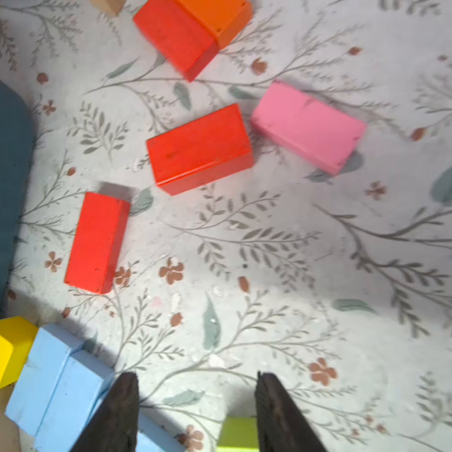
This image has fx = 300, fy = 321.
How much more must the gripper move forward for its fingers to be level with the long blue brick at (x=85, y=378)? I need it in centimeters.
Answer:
approximately 6.7 cm
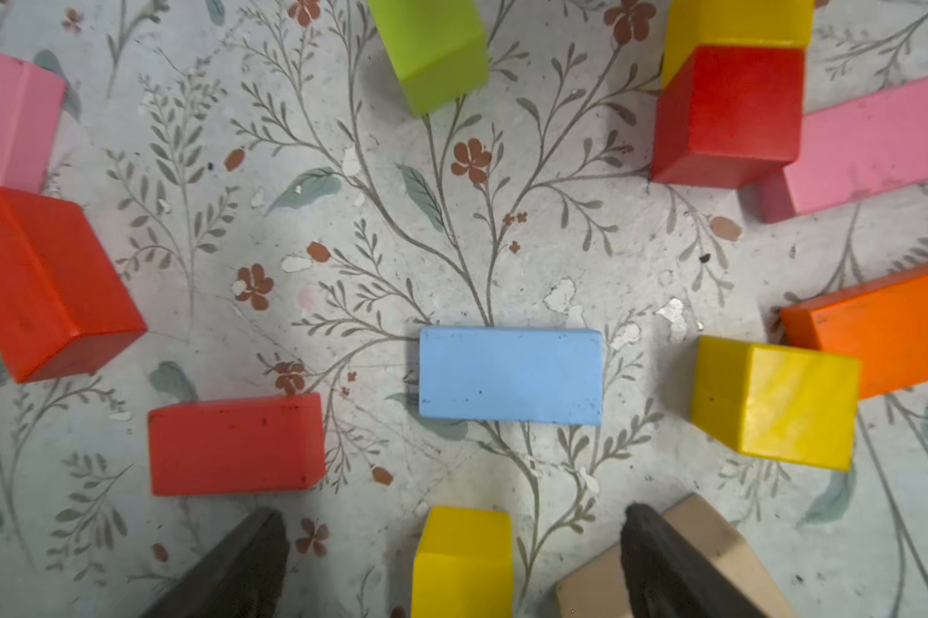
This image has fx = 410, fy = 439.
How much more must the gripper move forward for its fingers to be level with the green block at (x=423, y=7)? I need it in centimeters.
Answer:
approximately 8.8 cm
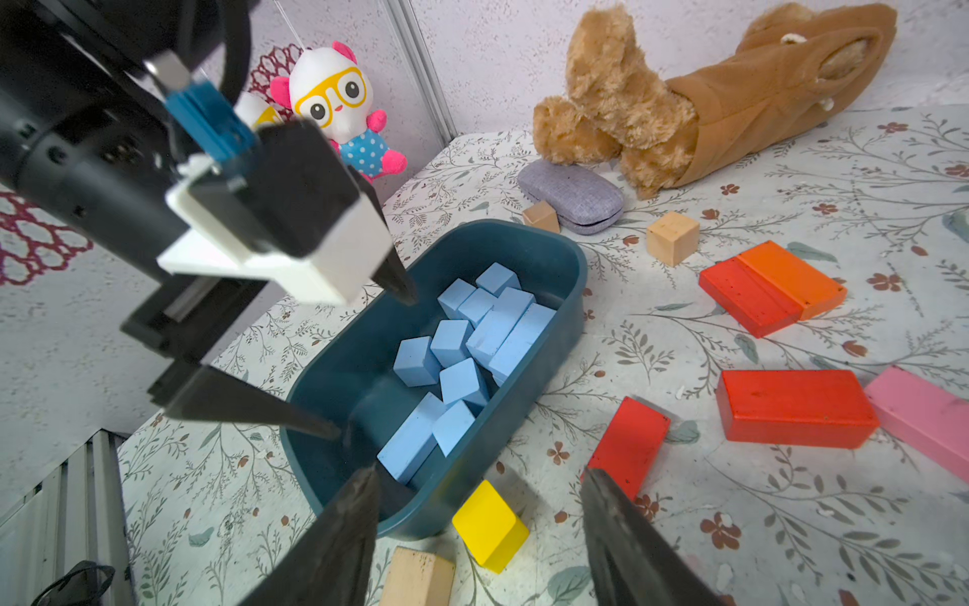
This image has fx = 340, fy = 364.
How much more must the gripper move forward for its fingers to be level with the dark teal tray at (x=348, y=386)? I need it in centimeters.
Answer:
approximately 17.6 cm
